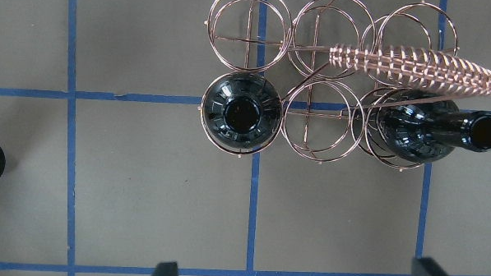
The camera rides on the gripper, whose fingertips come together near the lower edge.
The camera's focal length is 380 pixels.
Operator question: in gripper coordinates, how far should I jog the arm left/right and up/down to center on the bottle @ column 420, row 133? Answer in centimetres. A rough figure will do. In the gripper's own frame, pointing the fingers straight at the bottle @ column 420, row 133 calls for a shift of 13cm right and 4cm up.
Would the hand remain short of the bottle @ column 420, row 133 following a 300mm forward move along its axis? No
